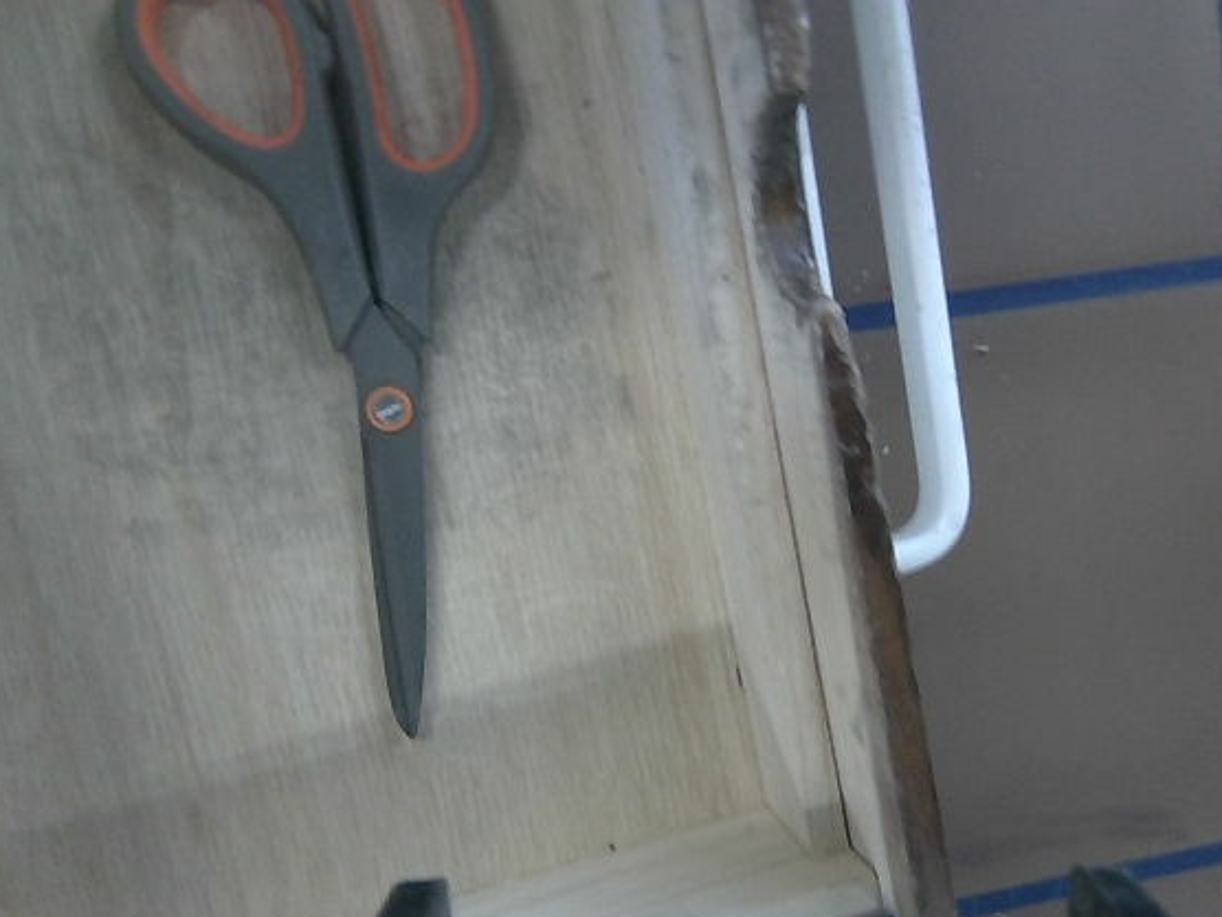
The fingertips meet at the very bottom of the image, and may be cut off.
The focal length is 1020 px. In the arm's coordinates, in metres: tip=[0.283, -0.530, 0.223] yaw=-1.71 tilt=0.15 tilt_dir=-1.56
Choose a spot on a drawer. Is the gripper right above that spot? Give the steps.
Drawer: at (664, 770)
Spot straight below the gripper: (665, 720)
Gap right in the image: about 0.000 m
Gap up in the image: about -0.013 m
Image right, in the arm's axes = (cos(yaw), sin(yaw)) = (cos(-1.71), sin(-1.71)) = (-0.139, -0.990)
Image up, in the arm's axes = (-sin(yaw), cos(yaw)) = (0.990, -0.139)
Move = gap right * image right + gap up * image up = 0.000 * (-0.139, -0.990) + (-0.013) * (0.990, -0.139) = (-0.013, 0.002) m
New position = tip + move = (0.283, -0.530) + (-0.013, 0.002) = (0.270, -0.528) m
Length of the move = sqrt((-0.013)^2 + 0.002^2) = 0.013 m
Lined up (within 0.02 m)? 0.013 < 0.02, so yes
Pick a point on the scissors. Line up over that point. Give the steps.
Scissors: at (361, 203)
Spot straight below the gripper: (665, 720)
Gap right in the image: about -0.068 m
Gap up in the image: about 0.128 m
Image right, in the arm's axes = (cos(yaw), sin(yaw)) = (cos(-1.71), sin(-1.71)) = (-0.139, -0.990)
Image up, in the arm's axes = (-sin(yaw), cos(yaw)) = (0.990, -0.139)
Move = gap right * image right + gap up * image up = -0.068 * (-0.139, -0.990) + 0.128 * (0.990, -0.139) = (0.136, 0.050) m
New position = tip + move = (0.283, -0.530) + (0.136, 0.050) = (0.419, -0.480) m
Length of the move = sqrt(0.136^2 + 0.050^2) = 0.145 m
Lined up already (within 0.02 m)? 0.145 >= 0.02, so no
